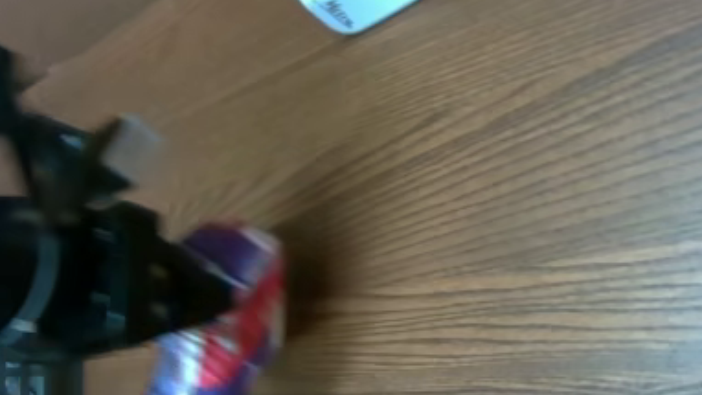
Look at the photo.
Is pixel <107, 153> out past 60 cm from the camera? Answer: Nope
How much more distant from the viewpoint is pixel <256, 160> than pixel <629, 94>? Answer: 22.3 cm
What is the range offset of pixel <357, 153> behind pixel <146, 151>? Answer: 11.7 cm
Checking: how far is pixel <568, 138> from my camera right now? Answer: 35.5 cm
